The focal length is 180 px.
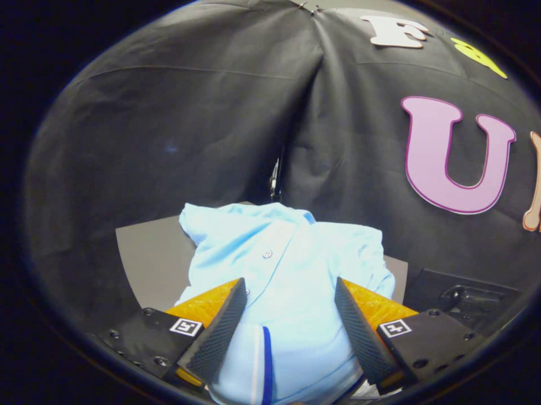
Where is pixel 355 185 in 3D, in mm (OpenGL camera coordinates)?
(226, 53, -453)

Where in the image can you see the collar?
(270, 212)

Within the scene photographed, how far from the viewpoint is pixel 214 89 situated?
0.28 meters

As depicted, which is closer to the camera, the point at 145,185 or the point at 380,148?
the point at 145,185

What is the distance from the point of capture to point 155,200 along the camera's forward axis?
0.32 meters

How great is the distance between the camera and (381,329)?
0.173 ft

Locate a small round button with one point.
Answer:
(267,254)

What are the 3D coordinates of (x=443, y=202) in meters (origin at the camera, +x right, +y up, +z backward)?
(0.383, 0.007, -0.277)

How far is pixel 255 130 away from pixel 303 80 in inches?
8.50

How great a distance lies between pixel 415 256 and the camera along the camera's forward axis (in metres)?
0.35

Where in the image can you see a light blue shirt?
(293, 264)

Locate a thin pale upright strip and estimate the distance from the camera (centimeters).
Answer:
[274, 176], 53.0 centimeters

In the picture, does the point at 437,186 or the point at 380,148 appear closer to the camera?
the point at 437,186

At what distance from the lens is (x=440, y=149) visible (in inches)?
10.21

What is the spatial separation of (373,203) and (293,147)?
0.923ft

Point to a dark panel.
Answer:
[462,296]

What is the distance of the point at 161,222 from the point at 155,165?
0.12 metres

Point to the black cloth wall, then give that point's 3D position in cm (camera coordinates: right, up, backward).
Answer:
(174, 124), at (-18.2, 16.6, -28.0)

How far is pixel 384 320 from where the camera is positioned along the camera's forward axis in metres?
0.06

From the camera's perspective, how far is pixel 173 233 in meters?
0.26

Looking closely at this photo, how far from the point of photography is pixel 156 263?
190mm

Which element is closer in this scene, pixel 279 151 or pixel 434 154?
pixel 434 154

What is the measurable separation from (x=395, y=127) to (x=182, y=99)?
1.535 feet
